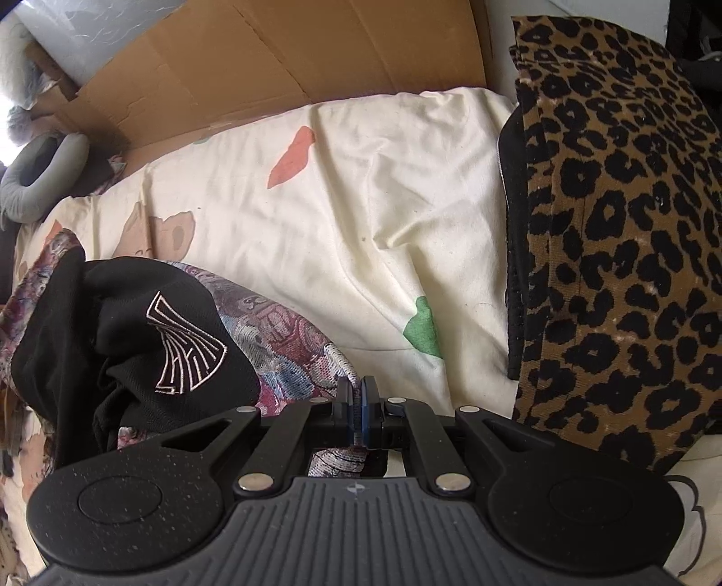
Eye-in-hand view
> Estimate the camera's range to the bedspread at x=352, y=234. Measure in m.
0.255 m
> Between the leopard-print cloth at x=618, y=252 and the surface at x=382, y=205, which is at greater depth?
The surface at x=382, y=205
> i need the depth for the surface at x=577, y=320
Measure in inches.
5.8 in
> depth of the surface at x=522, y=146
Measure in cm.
20.7 cm
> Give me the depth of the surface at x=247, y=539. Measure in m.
0.040 m
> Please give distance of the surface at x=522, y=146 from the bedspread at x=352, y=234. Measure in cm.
14.9 cm
